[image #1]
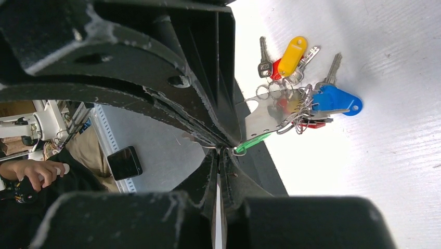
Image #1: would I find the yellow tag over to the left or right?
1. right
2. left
1
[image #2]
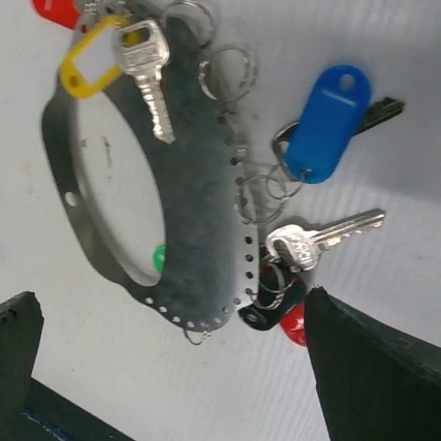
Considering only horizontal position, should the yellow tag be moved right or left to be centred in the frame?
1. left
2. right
2
